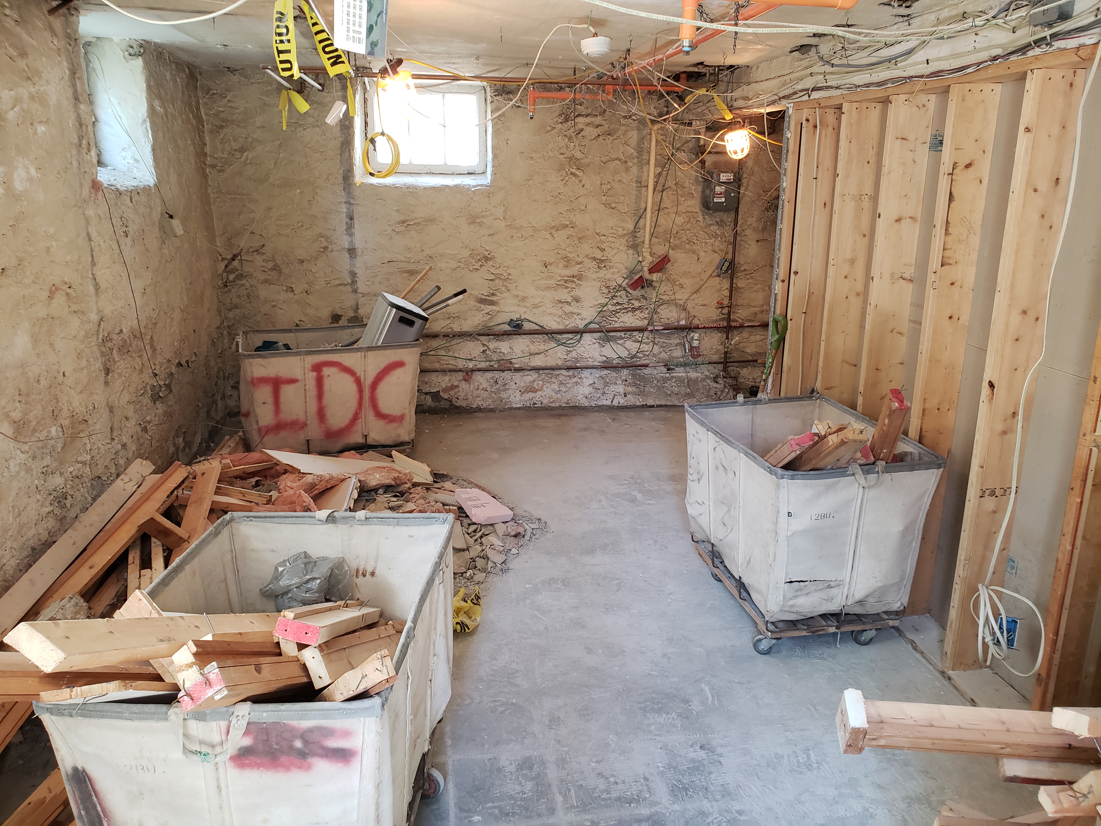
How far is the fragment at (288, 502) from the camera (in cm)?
387.3
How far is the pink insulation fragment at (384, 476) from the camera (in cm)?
478.0
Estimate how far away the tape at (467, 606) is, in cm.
353.3
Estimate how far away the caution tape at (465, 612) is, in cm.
353.3
